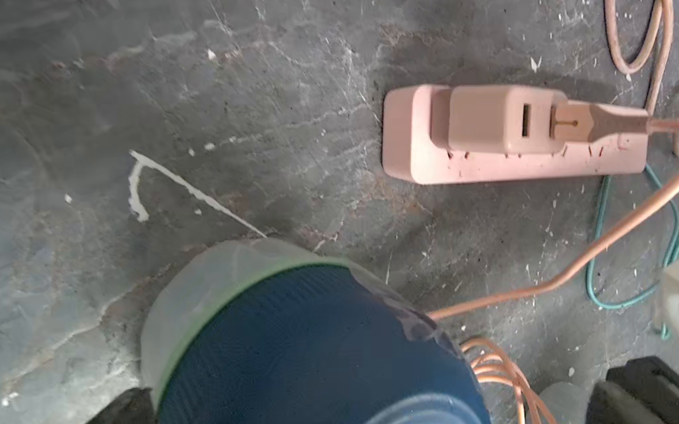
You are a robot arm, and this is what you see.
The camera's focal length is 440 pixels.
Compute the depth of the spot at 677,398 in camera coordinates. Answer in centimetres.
Roughly 16.2 cm.
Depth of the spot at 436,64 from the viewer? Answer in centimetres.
23.5 cm from the camera.
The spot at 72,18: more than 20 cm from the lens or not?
no
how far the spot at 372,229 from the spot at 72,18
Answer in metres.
Somewhere around 0.150 m.
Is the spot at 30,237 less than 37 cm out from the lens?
yes
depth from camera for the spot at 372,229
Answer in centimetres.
22.9 cm from the camera.
